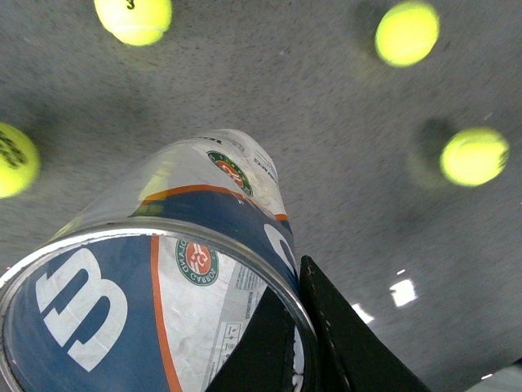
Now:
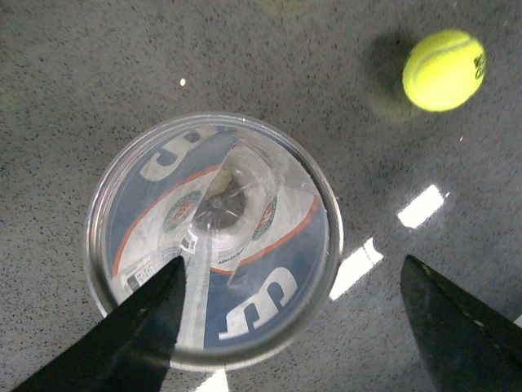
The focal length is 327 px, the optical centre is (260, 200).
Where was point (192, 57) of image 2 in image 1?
[299, 85]
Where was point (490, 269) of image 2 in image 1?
[471, 326]
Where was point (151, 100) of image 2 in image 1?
[260, 105]
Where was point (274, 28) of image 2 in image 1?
[362, 86]
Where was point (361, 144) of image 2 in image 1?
[399, 191]
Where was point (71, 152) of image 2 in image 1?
[189, 120]
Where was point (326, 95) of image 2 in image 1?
[384, 146]
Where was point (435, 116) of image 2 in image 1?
[458, 188]
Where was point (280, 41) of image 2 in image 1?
[363, 96]
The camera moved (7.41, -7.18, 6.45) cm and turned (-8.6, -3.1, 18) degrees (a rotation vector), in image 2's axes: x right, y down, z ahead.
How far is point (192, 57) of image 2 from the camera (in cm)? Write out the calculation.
Match in image 1: (299, 85)
Lens distortion: small
Without the rotation = (299, 85) rotated by (8.6, 3.1, -18) degrees = (272, 16)
Disparity in x = 272 - 192 = 80 px
Pixels from centre = 272 - 260 = 12 px
Depth = (focal length * move right - pixels from centre * move ahead) / disparity = (327 * 7.41 - 12 * 6.45) / 80 = (2423.07 - 77.4) / 80 = 2345.67 / 80 = 29.3 cm
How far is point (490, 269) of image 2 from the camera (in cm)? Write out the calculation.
Match in image 1: (471, 326)
Lens distortion: small
Without the rotation = (471, 326) rotated by (8.6, 3.1, -18) degrees = (511, 204)
Disparity in y = 204 - 269 = -65 px
Pixels from centre = 204 - 200 = 4 px
Depth = (focal length * move down - pixels from centre * move ahead) / disparity = (327 * (-7.18) - 4 * 6.45) / (-65) = (-2347.86 - 25.8) / (-65) = -2373.66 / (-65) = 36.5 cm
